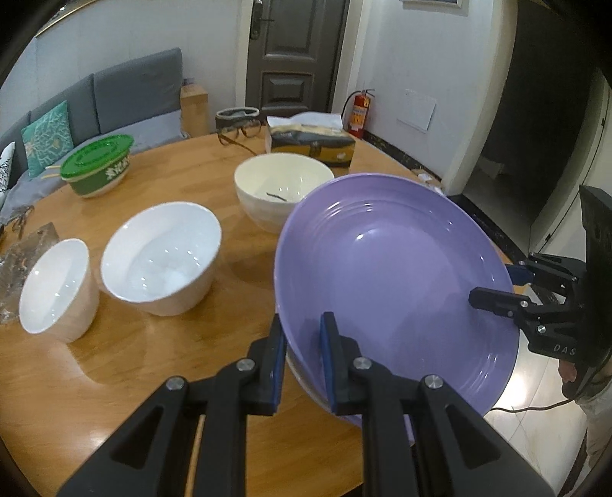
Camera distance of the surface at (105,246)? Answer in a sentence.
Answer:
The range from the camera to the surface at (105,246) is 23.5 centimeters.
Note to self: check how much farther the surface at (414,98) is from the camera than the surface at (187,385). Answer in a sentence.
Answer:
The depth gap between the surface at (187,385) and the farther surface at (414,98) is 122.4 centimeters.
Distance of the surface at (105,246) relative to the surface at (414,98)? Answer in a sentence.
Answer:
distance from the surface at (414,98) to the surface at (105,246) is roughly 190.1 centimeters
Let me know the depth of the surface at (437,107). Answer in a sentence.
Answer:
The range from the camera to the surface at (437,107) is 116.9 centimeters.
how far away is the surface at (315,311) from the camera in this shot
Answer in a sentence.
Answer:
Seen from the camera, the surface at (315,311) lies at a depth of 13.8 centimeters.
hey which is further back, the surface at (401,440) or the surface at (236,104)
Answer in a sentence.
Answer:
Of the surface at (401,440) and the surface at (236,104), the one with the larger depth is the surface at (236,104).
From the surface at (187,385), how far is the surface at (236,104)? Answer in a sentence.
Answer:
The straight-line distance between the surface at (187,385) and the surface at (236,104) is 183.5 centimeters.
